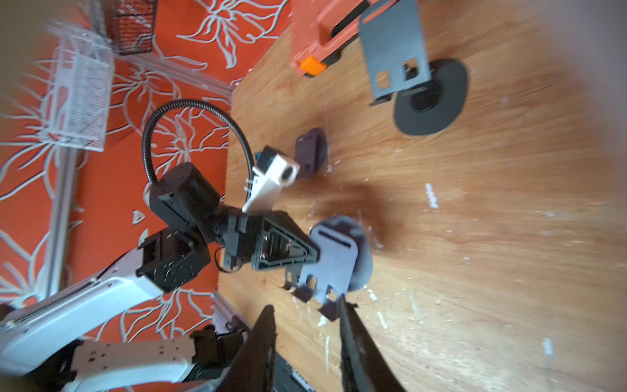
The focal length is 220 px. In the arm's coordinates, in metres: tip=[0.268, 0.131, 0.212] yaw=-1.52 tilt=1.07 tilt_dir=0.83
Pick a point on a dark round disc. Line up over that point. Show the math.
Dark round disc: pixel (427, 106)
Spot straight below the gripper: (468, 276)
Gap right in the picture ≈ -0.016 m
Gap up in the picture ≈ 0.176 m
Picture right, in the arm's axes = (cos(yaw), sin(yaw)) = (cos(-1.52), sin(-1.52)) = (0.051, -0.999)
Picture up, in the arm's axes = (-sin(yaw), cos(yaw)) = (0.999, 0.051)
Move = gap right × picture right + gap up × picture up = -0.016 × (0.051, -0.999) + 0.176 × (0.999, 0.051) = (0.175, 0.025) m
Goal = tip + move = (0.268, 0.131) + (0.175, 0.025) = (0.443, 0.156) m
Length of the move = √(0.175² + 0.025²) = 0.177 m
Lined up already (within 0.02 m)? 0.177 ≥ 0.02, so no
